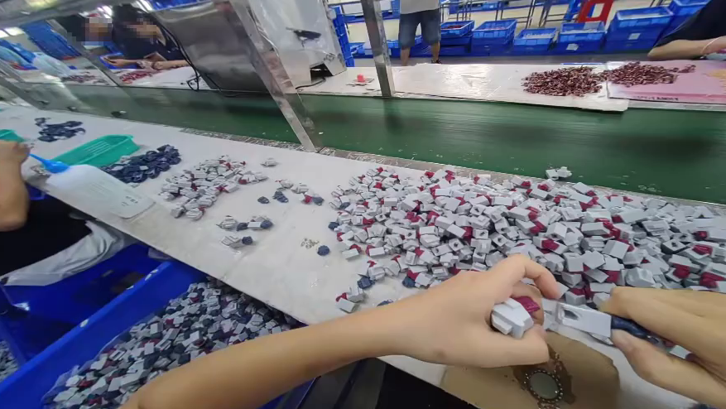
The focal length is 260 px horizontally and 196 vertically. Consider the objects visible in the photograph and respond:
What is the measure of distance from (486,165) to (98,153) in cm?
111.9

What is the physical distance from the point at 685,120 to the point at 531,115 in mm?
325

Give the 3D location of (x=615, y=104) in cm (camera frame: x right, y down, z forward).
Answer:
(66.4, -34.7, 59.4)

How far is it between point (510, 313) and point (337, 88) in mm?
1178

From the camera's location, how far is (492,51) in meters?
2.757

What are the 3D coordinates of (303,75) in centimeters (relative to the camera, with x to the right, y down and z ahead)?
(-25.7, -75.4, 112.9)

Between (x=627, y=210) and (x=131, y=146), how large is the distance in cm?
131.2

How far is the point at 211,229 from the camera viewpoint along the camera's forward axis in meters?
0.576

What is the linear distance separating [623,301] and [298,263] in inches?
16.12

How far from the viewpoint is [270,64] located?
488mm

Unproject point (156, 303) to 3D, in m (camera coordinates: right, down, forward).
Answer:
(-0.483, 0.310, 0.707)

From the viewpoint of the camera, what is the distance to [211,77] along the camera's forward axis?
1.291 metres

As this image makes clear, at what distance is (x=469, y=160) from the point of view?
556mm

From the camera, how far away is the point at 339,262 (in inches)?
17.17

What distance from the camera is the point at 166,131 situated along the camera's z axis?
41.38 inches

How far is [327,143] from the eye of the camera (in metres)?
0.744

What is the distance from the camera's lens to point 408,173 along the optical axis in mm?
536
